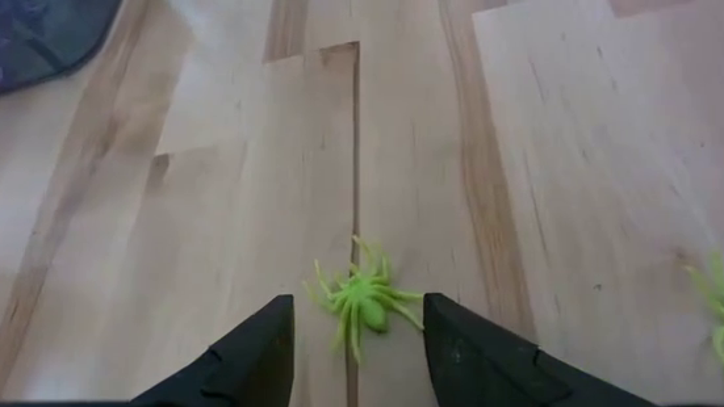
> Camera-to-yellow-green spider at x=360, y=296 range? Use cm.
11.8
